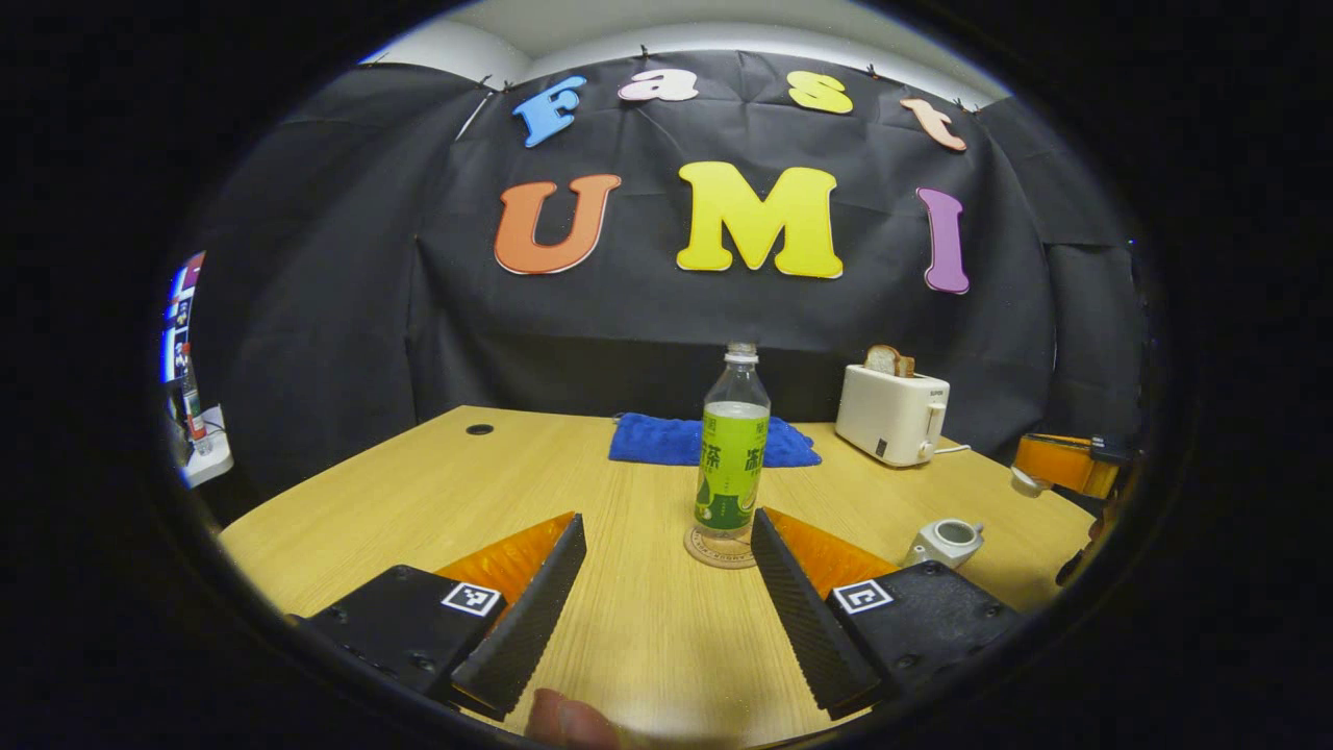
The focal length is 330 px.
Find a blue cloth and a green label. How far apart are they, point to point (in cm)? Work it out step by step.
Blue cloth: pixel (650, 441), depth ≈ 51.3 cm
Green label: pixel (733, 433), depth ≈ 25.3 cm
Offset across the image ≈ 10.0 cm
Depth offset = 51.3 − 25.3 = 26.0 cm
Distance = √(offset across the image² + depth offset²) = √(10.0² + 26.0²) = 27.9 cm
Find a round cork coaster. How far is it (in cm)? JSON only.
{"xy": [724, 553], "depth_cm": 25.3}
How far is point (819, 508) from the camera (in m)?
0.328
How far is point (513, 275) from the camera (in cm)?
60.8
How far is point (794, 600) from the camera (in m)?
0.077
